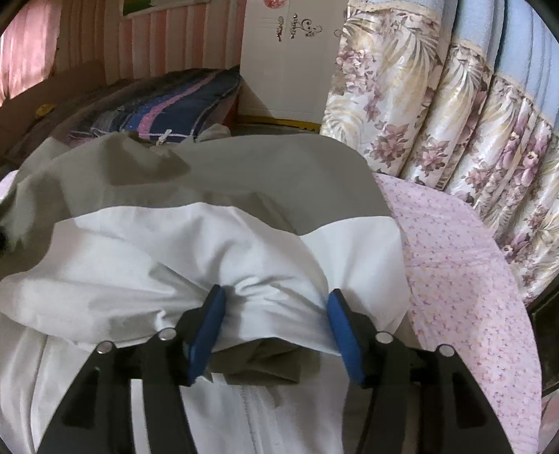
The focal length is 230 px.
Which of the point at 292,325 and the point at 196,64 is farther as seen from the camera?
the point at 196,64

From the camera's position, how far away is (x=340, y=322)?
9.0cm

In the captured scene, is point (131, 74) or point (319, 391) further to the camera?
point (131, 74)

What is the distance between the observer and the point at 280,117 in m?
2.328

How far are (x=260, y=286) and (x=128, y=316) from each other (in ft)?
0.254

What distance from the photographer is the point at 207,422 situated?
8.0cm

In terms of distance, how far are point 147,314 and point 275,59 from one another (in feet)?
8.147

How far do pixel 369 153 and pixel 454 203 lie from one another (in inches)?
6.22

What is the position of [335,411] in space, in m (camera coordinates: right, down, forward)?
(0.030, 0.098, 0.088)

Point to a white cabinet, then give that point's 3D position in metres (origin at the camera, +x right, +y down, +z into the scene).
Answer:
[290,54], at (0.113, -1.750, 1.803)

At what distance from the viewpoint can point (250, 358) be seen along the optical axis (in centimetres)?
9.9

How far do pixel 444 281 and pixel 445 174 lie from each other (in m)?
0.221

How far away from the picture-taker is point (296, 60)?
184.5cm

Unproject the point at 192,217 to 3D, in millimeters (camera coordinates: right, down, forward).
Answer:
(-48, -6, 119)

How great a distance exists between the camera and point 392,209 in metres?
0.226

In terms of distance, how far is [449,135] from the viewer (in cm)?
23.0

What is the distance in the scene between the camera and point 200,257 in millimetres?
117

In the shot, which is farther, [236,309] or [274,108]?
[274,108]
